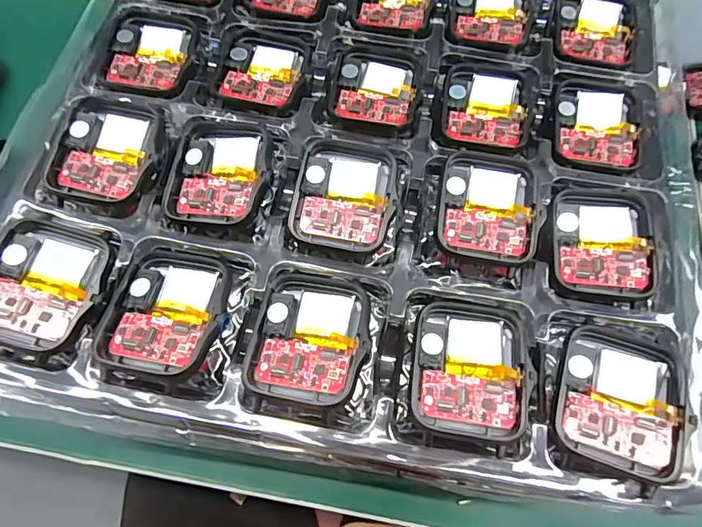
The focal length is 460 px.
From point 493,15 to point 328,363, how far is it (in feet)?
0.589

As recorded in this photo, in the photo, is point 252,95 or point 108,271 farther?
point 252,95

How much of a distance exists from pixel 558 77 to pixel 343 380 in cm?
16.1

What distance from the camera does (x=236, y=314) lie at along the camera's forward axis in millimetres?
169

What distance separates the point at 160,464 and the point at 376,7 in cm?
24.7

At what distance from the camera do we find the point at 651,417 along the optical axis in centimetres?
14.1

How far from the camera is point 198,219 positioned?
17.7 cm

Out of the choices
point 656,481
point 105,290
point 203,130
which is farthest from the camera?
point 203,130

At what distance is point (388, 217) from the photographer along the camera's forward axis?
0.169m

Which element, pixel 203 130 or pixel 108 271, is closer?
pixel 108 271

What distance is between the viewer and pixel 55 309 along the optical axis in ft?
0.515

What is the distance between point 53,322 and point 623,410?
0.188 meters

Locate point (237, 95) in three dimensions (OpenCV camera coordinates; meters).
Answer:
(-0.048, -0.072, 0.192)

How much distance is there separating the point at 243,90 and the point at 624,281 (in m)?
0.169

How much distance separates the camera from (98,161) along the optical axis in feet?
0.581

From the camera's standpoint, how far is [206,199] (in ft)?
0.571

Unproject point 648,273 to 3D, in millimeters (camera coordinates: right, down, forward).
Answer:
(108, 3, 164)

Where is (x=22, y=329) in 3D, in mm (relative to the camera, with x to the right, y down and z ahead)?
(-110, 22, 155)

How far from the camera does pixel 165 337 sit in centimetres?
15.3

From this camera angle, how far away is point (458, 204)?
171 mm

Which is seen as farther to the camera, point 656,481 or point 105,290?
point 105,290

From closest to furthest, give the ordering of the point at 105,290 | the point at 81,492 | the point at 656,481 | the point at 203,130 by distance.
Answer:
the point at 656,481
the point at 105,290
the point at 203,130
the point at 81,492

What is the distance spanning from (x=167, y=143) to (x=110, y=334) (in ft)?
0.248
